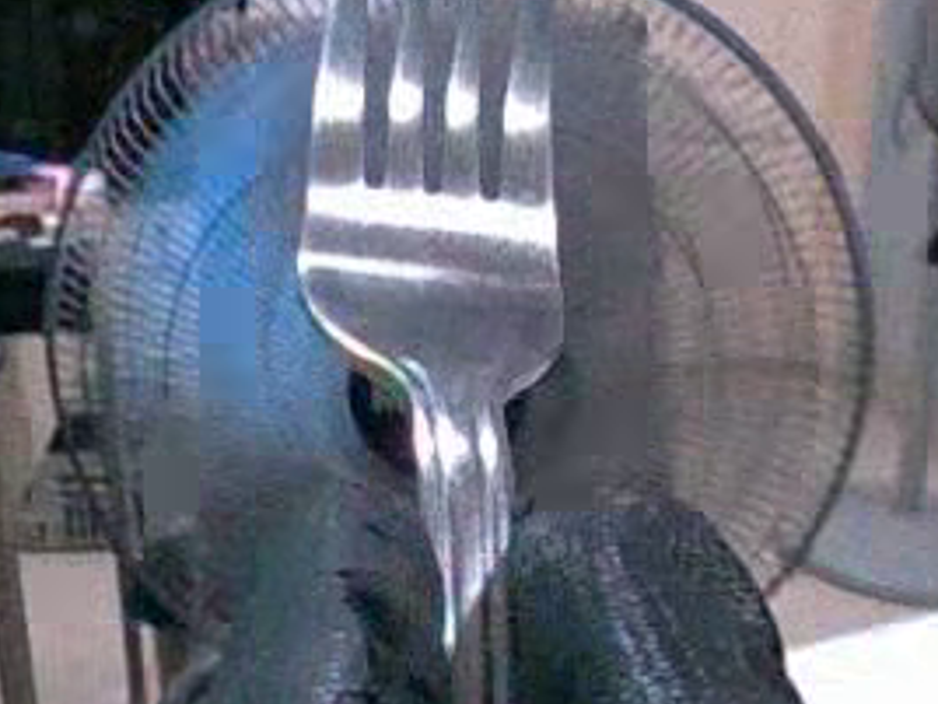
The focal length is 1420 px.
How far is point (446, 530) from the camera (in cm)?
9.9
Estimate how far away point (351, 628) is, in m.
0.072
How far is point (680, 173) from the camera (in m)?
0.730
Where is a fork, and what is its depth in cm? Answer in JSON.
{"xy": [432, 281], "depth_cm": 12.0}
